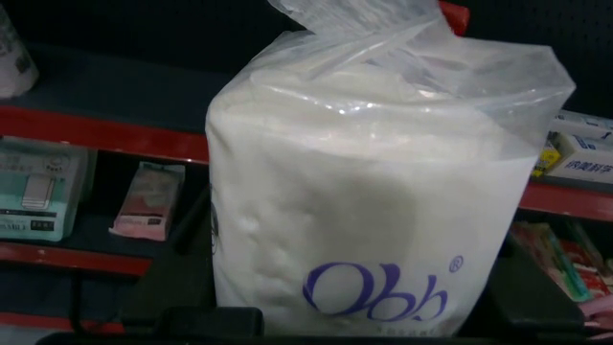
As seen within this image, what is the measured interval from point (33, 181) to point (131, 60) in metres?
0.431

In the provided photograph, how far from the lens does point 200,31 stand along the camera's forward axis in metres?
0.470

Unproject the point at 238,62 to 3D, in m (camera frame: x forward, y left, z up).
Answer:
(0.500, 0.101, 0.169)

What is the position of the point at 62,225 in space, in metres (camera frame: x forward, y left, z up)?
(0.691, 0.524, -0.120)

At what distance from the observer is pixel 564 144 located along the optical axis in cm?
45.0

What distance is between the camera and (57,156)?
719mm

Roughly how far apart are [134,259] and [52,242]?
173mm

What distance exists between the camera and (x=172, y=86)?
0.462 m

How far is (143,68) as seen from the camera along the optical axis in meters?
0.481

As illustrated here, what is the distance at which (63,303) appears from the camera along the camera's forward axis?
0.953 m

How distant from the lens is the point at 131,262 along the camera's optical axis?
714 millimetres

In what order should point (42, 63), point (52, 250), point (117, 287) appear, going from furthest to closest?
point (117, 287)
point (52, 250)
point (42, 63)

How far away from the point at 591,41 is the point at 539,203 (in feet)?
0.847

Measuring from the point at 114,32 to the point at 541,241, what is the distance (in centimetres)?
118.8

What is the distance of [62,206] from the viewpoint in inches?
27.37

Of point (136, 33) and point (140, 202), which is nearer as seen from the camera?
point (136, 33)

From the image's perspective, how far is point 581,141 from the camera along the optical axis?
1.489ft

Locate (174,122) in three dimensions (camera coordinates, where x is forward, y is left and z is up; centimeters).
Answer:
(40.9, 16.5, 6.2)

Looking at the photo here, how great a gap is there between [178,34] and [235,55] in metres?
0.085

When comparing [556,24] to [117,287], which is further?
[117,287]

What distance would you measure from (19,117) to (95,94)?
3.35 inches

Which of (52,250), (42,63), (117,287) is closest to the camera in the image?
(42,63)

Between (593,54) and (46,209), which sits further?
(46,209)
